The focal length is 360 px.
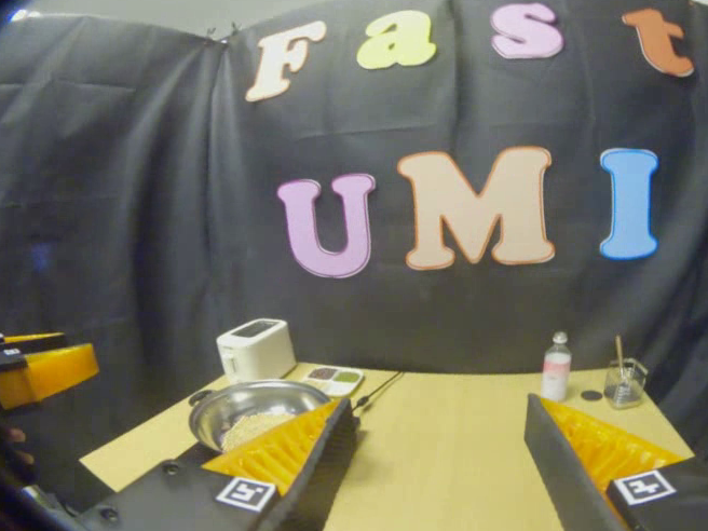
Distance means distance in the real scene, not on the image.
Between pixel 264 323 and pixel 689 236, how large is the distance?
125.0 cm

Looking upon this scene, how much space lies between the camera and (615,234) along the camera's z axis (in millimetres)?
682

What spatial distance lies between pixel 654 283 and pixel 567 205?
0.343 meters

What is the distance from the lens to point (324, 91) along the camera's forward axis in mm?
942

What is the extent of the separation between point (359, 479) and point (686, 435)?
3.344 feet

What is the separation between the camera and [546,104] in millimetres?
698

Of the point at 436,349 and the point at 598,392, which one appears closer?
the point at 598,392

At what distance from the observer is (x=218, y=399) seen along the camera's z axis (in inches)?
24.49

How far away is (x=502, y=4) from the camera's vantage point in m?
0.684

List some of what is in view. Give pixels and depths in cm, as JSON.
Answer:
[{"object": "pot", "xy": [233, 402], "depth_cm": 64.0}]

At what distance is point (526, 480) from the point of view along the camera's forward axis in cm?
41.7

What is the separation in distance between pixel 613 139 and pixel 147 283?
1.517 metres

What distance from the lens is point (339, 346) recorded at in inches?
40.08

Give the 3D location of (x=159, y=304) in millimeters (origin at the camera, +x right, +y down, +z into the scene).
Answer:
(-708, 155, 1092)

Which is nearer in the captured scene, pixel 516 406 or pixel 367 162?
pixel 516 406

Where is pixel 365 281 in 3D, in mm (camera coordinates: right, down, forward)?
(30, 49, 954)

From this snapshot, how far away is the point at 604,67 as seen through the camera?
0.605 m
